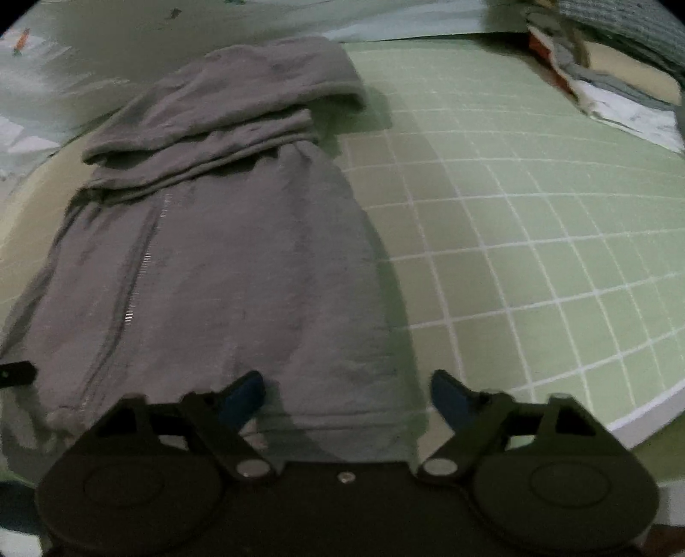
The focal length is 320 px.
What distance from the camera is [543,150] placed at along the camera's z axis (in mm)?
241

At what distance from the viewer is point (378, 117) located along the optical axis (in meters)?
0.275

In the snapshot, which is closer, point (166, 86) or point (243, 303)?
point (243, 303)

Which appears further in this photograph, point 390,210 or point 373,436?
point 390,210

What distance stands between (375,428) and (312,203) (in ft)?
0.474

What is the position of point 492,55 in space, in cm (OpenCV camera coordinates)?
(24.3, -40.8, 39.0)

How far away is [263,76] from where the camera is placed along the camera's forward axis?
0.266 meters

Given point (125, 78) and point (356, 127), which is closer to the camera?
point (356, 127)

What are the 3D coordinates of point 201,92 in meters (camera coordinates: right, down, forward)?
(-0.159, -0.216, 0.264)

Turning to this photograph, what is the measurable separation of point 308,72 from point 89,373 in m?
0.314

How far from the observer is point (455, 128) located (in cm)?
25.8

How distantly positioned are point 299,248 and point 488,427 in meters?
0.146

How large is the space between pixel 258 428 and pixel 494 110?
361 mm

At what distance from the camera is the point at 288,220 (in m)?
0.197

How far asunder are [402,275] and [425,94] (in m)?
0.251

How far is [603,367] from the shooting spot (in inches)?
5.55

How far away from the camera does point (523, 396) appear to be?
14.1 cm

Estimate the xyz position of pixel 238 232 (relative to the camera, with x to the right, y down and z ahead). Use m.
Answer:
(-0.074, -0.042, 0.200)

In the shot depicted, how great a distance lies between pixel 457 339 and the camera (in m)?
0.161

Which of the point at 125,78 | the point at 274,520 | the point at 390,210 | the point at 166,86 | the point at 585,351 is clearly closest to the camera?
the point at 274,520

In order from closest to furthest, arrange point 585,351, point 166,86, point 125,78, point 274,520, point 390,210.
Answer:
point 274,520
point 585,351
point 390,210
point 166,86
point 125,78

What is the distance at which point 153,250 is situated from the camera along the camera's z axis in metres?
0.206

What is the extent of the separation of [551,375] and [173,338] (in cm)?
21.7
